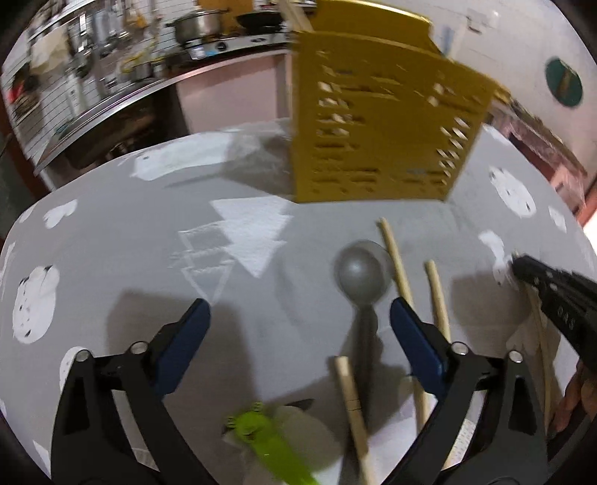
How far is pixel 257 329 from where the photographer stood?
0.400ft

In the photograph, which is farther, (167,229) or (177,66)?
(177,66)

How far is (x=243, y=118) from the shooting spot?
1.026 metres

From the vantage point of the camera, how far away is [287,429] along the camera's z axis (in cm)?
8.8

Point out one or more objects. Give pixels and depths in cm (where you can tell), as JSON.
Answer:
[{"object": "peeler", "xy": [269, 444]}, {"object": "spoon", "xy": [362, 276], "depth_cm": 13.9}]

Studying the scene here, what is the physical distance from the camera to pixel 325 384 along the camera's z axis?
10.4 centimetres

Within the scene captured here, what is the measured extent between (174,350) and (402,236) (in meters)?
0.162

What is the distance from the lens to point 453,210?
18.1cm

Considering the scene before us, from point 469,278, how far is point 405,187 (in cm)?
9.2

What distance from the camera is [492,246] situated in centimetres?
15.5

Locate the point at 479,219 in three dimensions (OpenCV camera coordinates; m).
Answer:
(0.176, -0.018, 0.174)

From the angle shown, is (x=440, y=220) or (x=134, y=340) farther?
(x=440, y=220)

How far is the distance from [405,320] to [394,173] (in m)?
0.118

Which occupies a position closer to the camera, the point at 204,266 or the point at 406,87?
the point at 406,87

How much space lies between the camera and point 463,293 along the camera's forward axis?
132mm

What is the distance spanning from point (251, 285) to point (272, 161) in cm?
12.5

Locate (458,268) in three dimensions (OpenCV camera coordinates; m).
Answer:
(0.121, 0.023, 0.144)

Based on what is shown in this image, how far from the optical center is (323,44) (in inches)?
3.43
